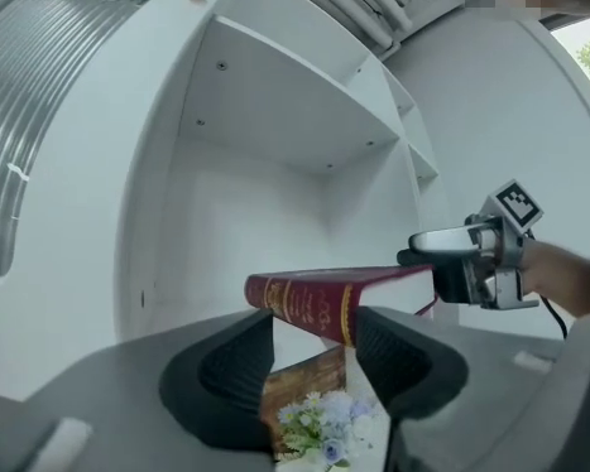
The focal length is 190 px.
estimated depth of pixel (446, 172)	0.697 metres.
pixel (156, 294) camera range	0.263 metres.
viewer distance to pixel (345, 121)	0.293 metres.
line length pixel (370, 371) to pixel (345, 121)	0.348 metres.
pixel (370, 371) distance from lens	0.082 metres.
